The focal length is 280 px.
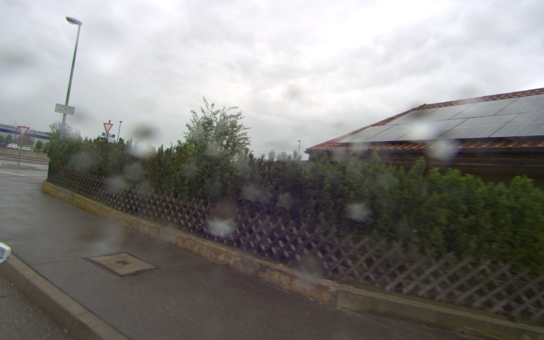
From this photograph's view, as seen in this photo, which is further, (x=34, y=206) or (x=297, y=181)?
(x=34, y=206)

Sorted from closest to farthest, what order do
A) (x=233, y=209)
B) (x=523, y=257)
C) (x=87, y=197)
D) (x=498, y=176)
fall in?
1. (x=523, y=257)
2. (x=233, y=209)
3. (x=498, y=176)
4. (x=87, y=197)

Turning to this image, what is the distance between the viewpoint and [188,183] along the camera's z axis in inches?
198

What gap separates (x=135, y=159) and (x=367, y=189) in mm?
5035

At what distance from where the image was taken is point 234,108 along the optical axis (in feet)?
32.2

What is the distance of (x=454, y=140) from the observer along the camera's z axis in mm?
6159

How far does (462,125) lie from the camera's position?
700 centimetres

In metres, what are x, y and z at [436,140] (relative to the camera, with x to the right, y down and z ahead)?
(3.86, -0.86, 6.63)

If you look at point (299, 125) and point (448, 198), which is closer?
point (448, 198)

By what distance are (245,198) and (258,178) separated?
0.38m

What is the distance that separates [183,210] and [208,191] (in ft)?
1.73

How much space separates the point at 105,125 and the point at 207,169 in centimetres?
1843

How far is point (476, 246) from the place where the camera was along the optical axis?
3.46 meters

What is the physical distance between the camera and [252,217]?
4488 millimetres

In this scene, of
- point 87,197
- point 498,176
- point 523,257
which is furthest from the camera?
point 87,197

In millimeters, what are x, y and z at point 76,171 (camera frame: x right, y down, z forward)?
(-5957, -173, 8470)

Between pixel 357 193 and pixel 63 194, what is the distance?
26.1 ft

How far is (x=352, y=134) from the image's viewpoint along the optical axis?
10.3m

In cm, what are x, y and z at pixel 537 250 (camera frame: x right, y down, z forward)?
(323, 86, 342)

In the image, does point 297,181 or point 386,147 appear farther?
point 386,147

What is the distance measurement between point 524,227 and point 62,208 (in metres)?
8.88

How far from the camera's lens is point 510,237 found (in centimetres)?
345

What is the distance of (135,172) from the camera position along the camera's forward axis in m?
6.15
